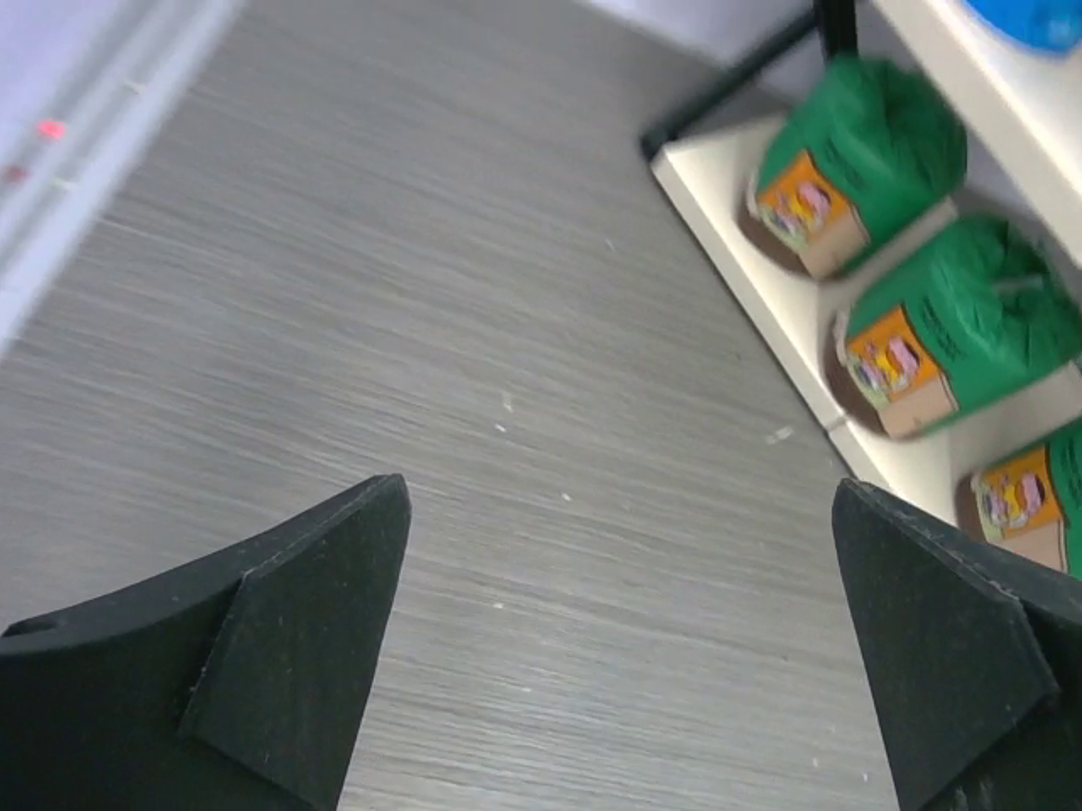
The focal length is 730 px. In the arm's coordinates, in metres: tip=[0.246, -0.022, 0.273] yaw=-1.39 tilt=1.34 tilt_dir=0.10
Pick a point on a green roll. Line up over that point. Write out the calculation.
Green roll: pixel (863, 161)
Where the gripper would land: (443, 653)
Offset right in the image ≈ 0.195 m
Offset up in the image ≈ 0.272 m
Image right, in the arm's axes = (cos(yaw), sin(yaw)) = (cos(-1.39), sin(-1.39)) = (0.180, -0.984)
Image up, in the arm's axes = (-sin(yaw), cos(yaw)) = (0.984, 0.180)
Move = offset right × image right + offset up × image up = 0.195 × (0.180, -0.984) + 0.272 × (0.984, 0.180) = (0.303, -0.143) m
Goal = tip + move = (0.246, -0.022) + (0.303, -0.143) = (0.549, -0.165) m
Distance to move = √(0.303² + (-0.143)²) = 0.335 m
Lined up before the move (within 0.02 m)? 0.335 ≥ 0.02, so no
